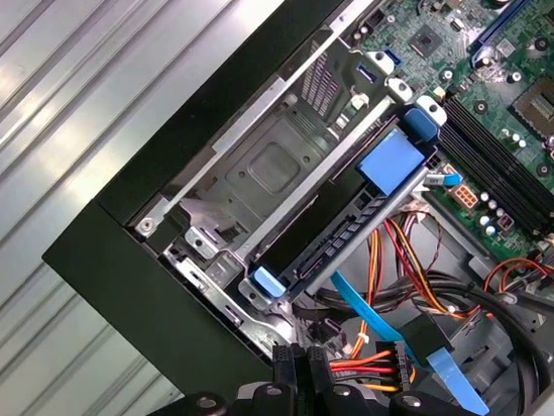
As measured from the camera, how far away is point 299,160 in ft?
1.125

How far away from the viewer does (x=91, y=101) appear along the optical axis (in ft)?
1.156

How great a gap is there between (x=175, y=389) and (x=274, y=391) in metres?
0.281

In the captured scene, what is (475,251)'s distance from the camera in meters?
0.340

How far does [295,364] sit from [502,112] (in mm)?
296

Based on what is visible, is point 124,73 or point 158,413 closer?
point 158,413

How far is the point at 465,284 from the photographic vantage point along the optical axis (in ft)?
0.959

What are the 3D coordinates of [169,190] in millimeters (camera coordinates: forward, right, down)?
(180, -48, -8)

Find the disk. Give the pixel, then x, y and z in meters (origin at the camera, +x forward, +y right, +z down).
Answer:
[316,247], at (0.196, 0.019, 0.020)

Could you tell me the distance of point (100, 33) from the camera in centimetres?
35.2

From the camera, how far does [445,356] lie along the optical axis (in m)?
0.141

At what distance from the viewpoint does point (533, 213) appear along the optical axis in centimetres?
32.5

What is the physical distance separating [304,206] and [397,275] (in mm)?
179

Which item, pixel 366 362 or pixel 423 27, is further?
pixel 423 27

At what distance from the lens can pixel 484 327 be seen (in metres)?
0.288

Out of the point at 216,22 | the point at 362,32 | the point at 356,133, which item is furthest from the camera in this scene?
the point at 216,22

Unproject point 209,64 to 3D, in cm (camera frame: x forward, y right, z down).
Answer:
(35.1, -5.9, -12.6)

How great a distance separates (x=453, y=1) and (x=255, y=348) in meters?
0.313
